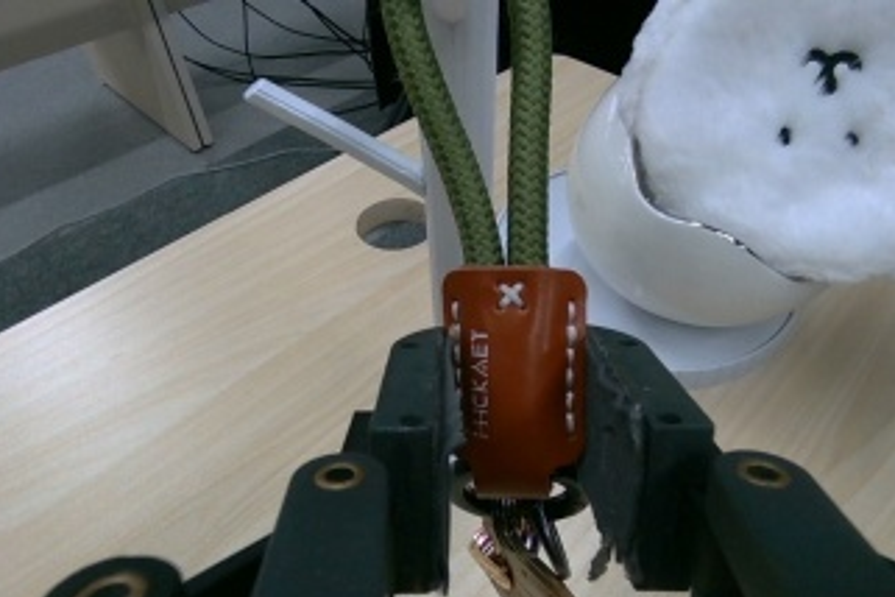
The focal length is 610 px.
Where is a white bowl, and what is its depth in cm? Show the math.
Location: (673, 266)
Opposite edges: (574, 150), (753, 322)
Span in pixels = √((753 − 574)² + (322 − 150)²) = 248 px
Actual span ≈ 10.8 cm
Distance = focal length × actual span ÷ span in pixels = 610 × 10.8 ÷ 248 = 26.6 cm
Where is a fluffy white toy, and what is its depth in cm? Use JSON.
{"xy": [829, 118], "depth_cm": 22.4}
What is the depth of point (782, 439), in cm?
27.1
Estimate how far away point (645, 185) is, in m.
0.238
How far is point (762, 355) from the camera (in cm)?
28.8
